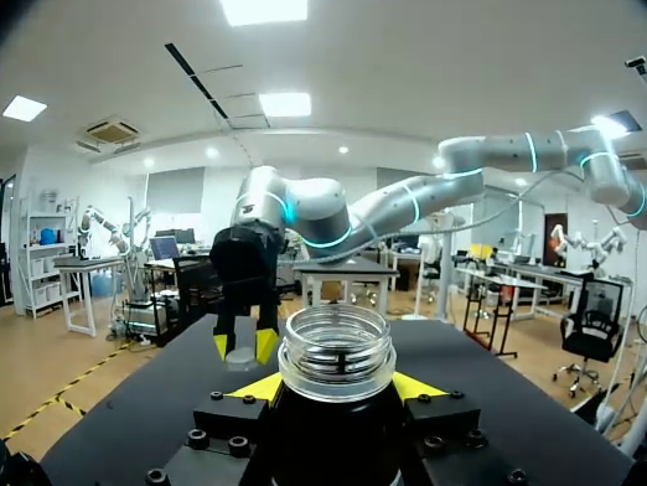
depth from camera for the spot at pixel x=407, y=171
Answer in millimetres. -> around 4897 mm
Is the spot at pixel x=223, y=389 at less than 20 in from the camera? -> yes
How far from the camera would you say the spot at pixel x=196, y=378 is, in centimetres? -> around 33.3 cm
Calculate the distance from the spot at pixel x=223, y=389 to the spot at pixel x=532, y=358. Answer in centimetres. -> around 308.6 cm
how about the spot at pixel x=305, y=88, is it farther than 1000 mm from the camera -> yes
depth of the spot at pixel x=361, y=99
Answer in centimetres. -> around 267.6 cm
